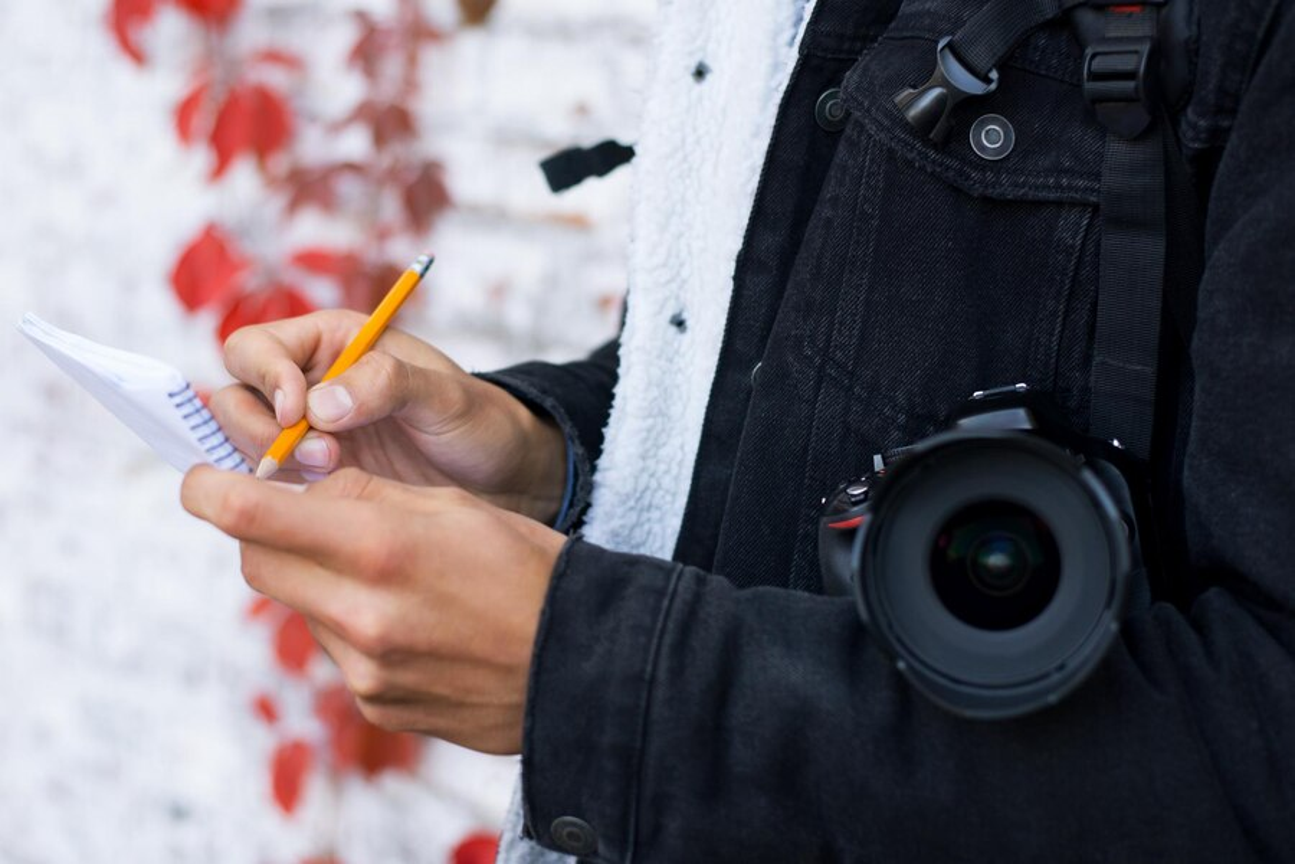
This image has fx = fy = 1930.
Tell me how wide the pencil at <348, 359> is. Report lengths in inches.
0.3 inches
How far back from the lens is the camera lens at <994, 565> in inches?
26.9 inches
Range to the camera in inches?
26.9 inches
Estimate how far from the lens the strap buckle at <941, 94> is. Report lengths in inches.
29.9 inches
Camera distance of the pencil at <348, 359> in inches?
34.9 inches
